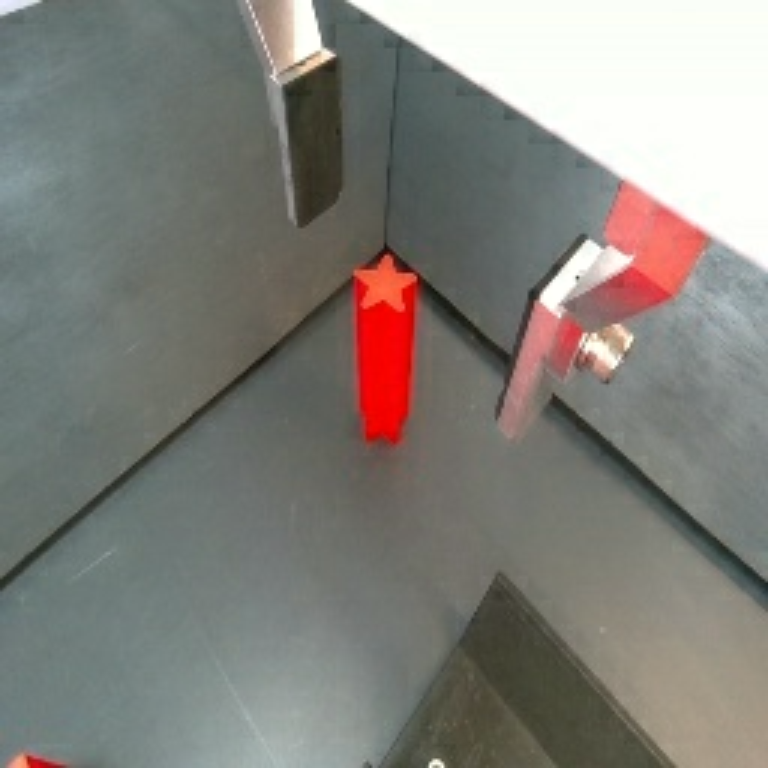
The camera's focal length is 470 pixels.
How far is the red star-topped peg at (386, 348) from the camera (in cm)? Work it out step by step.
Real size ≈ 3.4 cm
Endpoints: (355, 348), (412, 348)
Apparent size = 412 − 355 = 57 px
Distance = focal length × real size / apparent size = 470 × 3.4 / 57 = 28.0 cm
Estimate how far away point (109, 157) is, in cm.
30.0
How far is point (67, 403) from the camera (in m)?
0.293
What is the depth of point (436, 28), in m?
0.083
